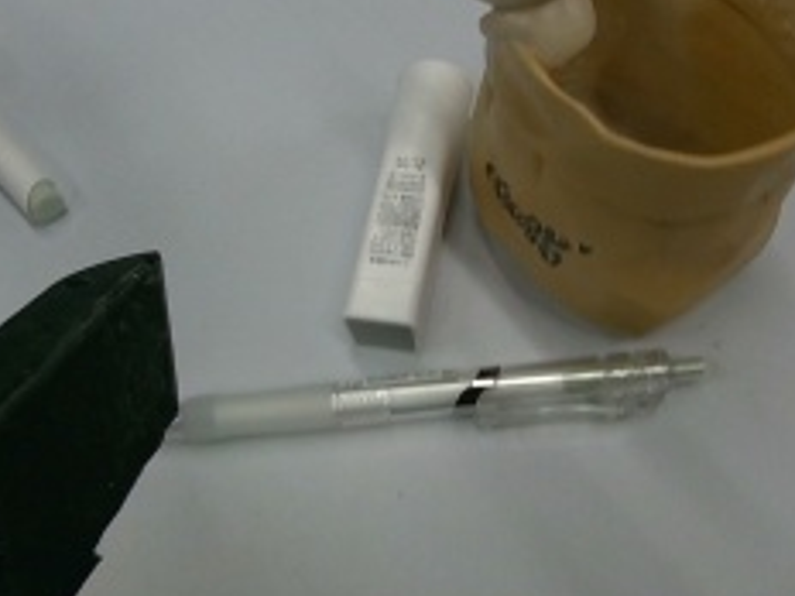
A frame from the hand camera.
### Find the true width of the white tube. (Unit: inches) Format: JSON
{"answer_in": 0.8}

